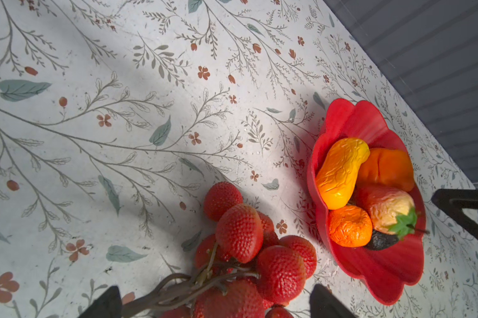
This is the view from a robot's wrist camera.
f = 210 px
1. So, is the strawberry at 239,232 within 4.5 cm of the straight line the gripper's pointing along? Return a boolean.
true
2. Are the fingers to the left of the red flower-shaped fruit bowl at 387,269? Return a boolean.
true
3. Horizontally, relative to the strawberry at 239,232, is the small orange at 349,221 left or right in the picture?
right
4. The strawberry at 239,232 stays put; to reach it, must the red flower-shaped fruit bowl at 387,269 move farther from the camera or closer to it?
closer
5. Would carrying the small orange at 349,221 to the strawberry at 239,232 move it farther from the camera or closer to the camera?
closer
